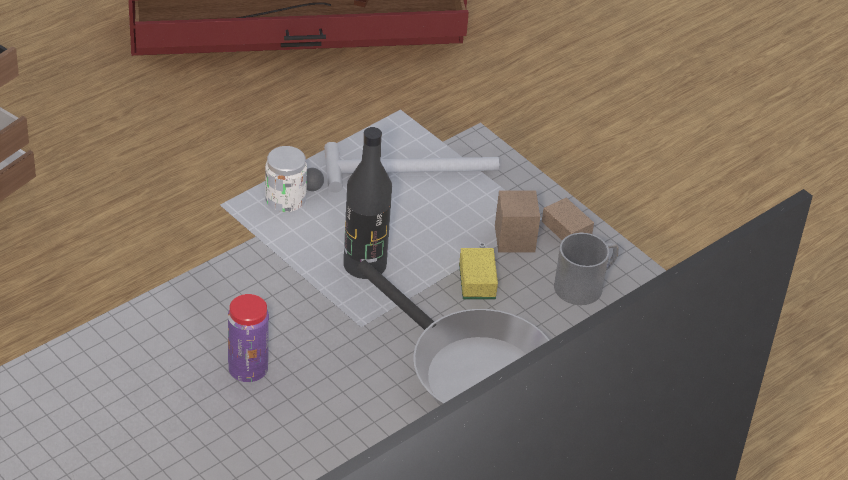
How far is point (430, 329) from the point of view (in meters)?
3.23

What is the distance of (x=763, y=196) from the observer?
478.1cm

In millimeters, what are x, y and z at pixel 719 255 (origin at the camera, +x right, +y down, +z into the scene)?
(452, 24, 2965)

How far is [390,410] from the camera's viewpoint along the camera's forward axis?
3.15 meters

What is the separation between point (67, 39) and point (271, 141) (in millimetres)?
663

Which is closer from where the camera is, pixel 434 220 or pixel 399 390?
pixel 399 390

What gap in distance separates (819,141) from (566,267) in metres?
1.83

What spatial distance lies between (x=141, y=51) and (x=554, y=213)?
1.86m

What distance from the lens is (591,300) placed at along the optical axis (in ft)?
11.00

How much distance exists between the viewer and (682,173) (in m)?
4.82

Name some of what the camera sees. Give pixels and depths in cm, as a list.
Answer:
- ball (314, 179): 348.9 cm
- bottle (368, 209): 325.1 cm

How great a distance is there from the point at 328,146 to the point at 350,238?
12.37 inches

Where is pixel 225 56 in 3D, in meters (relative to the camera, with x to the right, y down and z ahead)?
(-0.517, -0.478, 5.045)

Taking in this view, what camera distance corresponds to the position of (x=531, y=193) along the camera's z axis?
3.42m

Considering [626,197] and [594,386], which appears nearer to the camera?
[594,386]

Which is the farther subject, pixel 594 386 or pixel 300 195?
pixel 300 195

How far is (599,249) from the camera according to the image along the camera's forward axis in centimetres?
335.4

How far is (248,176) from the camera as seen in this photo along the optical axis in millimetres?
4714
